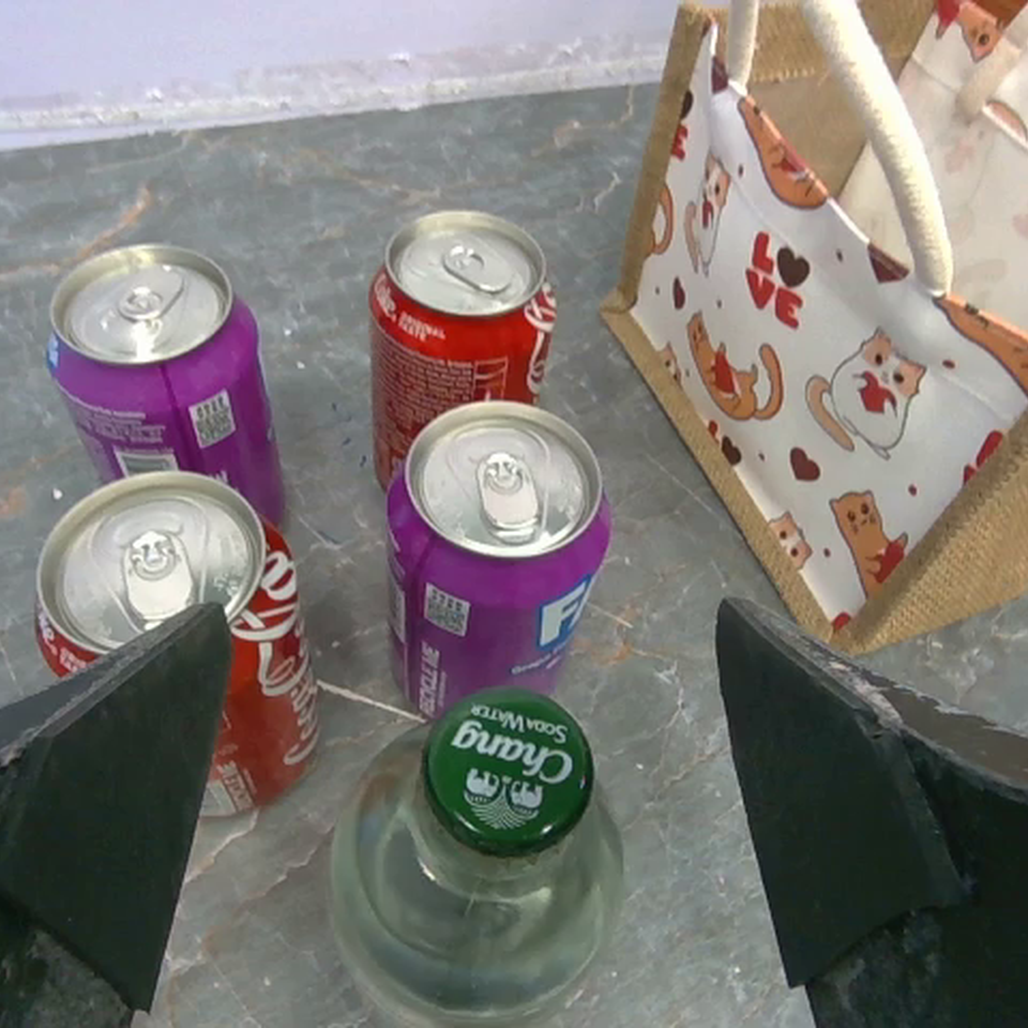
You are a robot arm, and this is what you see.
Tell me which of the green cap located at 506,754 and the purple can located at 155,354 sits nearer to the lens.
green cap
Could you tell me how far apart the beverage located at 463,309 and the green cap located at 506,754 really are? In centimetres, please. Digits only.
17.5
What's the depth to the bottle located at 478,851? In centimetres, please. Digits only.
12.4
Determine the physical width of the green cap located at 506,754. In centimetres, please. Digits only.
2.6
